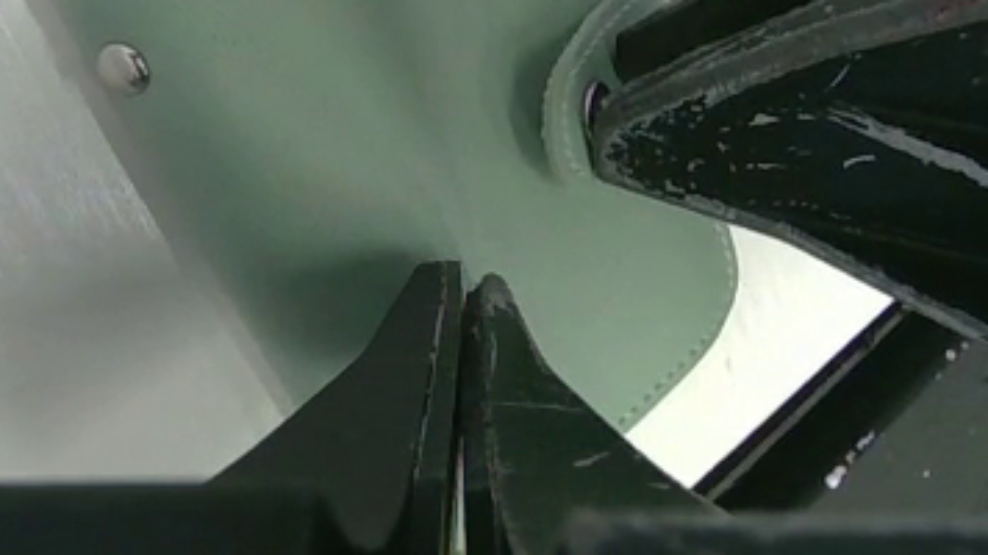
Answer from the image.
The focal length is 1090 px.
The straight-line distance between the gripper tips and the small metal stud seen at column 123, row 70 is 54 mm.
